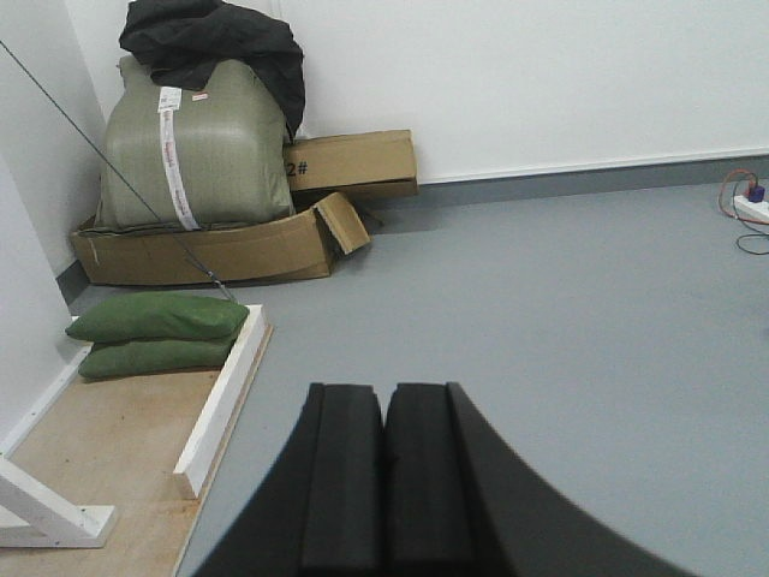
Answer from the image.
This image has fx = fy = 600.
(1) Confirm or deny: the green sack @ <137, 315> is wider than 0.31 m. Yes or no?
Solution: No
